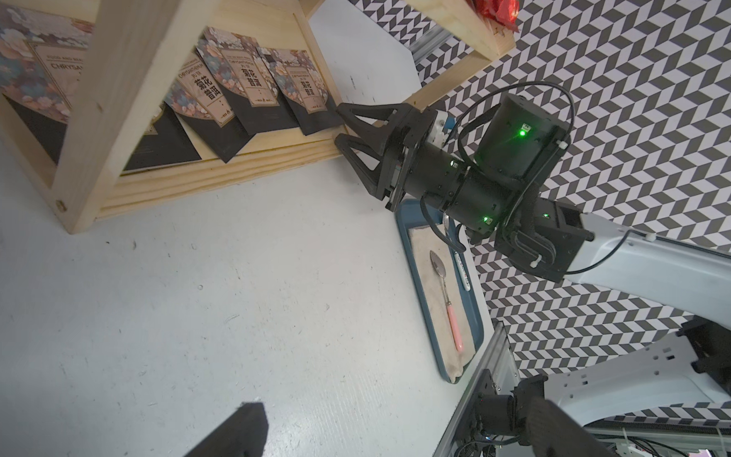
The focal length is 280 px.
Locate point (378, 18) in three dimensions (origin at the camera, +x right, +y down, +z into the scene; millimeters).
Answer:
(34, -427, 639)

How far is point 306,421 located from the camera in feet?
0.831

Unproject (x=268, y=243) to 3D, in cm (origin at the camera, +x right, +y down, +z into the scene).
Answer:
(-9.4, 1.5, 28.0)

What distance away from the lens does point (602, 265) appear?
269 millimetres

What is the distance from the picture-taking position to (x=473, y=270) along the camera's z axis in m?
0.726

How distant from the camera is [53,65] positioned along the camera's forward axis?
0.627 ft

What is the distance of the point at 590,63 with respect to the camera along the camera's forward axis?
0.566 m

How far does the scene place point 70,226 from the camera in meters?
0.174

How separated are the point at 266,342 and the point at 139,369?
0.088m

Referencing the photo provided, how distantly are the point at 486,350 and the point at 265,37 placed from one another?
677 mm

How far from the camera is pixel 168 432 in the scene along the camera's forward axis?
18.3 centimetres

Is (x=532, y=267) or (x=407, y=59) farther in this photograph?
(x=407, y=59)

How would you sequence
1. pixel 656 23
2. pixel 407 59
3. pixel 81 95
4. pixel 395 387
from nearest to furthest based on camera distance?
pixel 81 95, pixel 395 387, pixel 656 23, pixel 407 59

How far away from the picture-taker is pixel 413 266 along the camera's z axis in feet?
1.491

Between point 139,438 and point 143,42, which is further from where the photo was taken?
point 139,438

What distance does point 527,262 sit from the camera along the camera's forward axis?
283 mm

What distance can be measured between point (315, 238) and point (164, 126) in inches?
6.42

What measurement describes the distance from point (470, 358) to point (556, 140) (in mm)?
436

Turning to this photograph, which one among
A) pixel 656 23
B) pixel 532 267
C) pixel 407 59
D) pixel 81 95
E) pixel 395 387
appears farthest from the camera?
pixel 407 59

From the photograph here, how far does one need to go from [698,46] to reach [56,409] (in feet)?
2.985

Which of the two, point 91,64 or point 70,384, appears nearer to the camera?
point 91,64

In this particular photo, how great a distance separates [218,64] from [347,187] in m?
0.189

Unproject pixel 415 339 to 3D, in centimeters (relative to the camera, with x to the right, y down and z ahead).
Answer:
(8.1, 16.4, 42.1)
